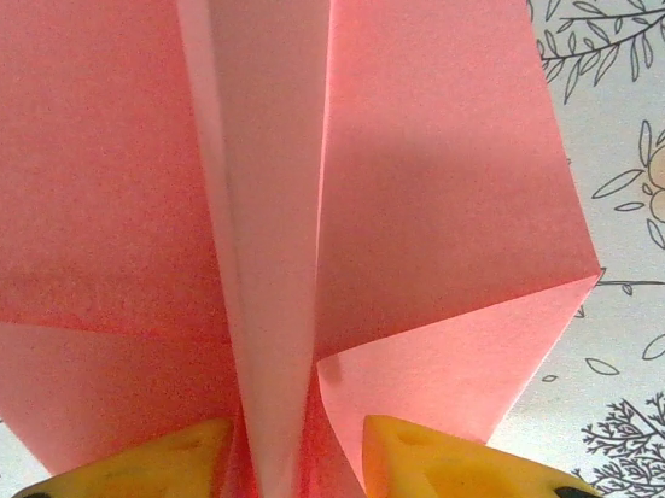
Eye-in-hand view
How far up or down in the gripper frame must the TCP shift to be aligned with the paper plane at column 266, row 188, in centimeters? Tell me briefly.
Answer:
Shift 5.1 centimetres up to line up.
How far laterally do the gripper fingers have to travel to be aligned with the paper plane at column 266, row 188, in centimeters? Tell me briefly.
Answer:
Roughly 0.6 centimetres to the left for the paper plane at column 266, row 188.
